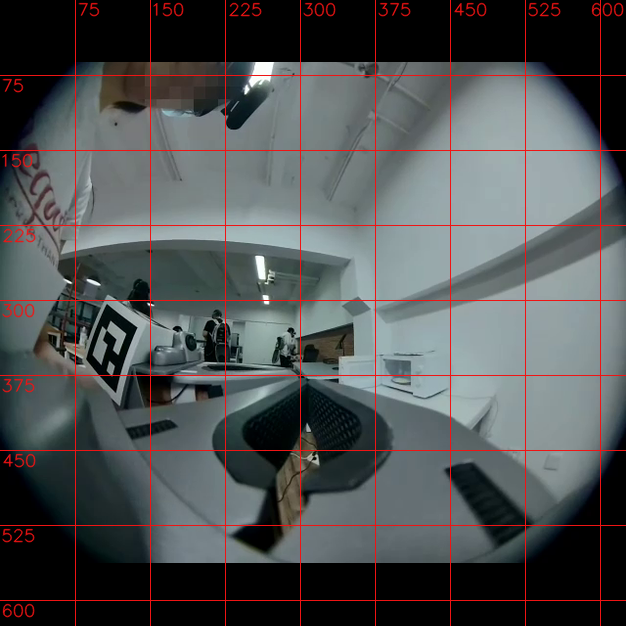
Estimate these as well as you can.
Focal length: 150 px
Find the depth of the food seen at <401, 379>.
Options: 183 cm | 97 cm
97 cm
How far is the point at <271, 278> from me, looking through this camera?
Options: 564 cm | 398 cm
398 cm
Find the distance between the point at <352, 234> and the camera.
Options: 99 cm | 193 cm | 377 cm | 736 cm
193 cm
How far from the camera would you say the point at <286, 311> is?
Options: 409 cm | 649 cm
649 cm
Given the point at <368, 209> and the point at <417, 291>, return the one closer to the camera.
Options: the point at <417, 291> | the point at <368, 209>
the point at <417, 291>
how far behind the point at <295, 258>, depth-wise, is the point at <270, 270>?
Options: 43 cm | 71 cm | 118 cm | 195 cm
195 cm
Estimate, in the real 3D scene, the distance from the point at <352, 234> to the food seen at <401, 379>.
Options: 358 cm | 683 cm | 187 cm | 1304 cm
187 cm
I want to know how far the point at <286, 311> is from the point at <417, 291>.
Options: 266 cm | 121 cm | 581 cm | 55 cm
581 cm
